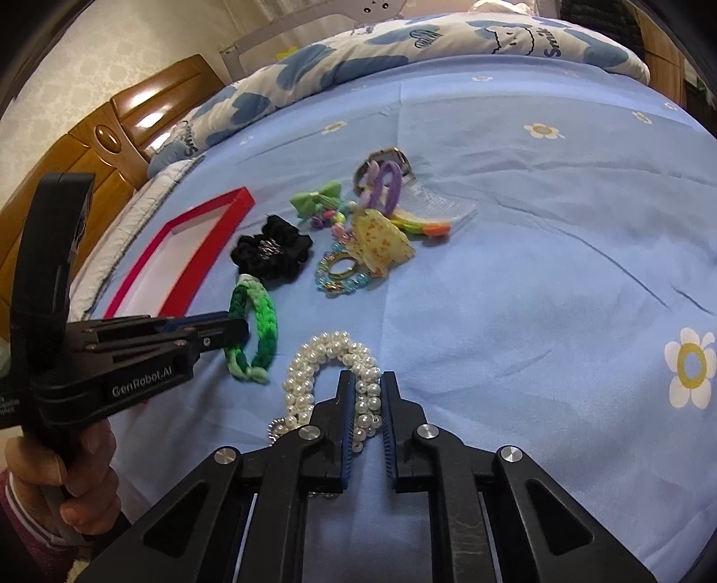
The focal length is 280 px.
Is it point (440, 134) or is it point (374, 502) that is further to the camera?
point (440, 134)

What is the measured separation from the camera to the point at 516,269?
143 millimetres

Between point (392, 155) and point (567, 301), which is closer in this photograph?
point (567, 301)

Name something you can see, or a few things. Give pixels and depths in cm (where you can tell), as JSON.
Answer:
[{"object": "pearl bracelet", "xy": [309, 363]}, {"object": "blue bedsheet", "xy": [538, 269], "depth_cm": 13.7}]

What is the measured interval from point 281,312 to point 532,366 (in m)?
0.157

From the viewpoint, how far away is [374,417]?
11.4 centimetres

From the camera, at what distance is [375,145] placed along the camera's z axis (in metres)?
0.300

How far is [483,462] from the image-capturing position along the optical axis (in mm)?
64

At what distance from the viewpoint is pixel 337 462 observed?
6.6 cm

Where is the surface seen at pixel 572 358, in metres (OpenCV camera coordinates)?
(0.098, 0.024, 0.101)

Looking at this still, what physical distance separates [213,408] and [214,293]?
0.120 meters

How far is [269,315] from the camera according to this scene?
0.567 feet

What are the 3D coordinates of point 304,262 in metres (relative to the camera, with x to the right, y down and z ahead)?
(-0.046, -0.035, 0.209)

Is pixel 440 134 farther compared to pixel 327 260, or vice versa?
pixel 440 134

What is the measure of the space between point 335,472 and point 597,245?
0.192 metres

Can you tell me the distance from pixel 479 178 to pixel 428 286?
0.126 m

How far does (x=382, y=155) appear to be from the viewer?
0.822 ft

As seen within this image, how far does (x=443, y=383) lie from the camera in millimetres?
120
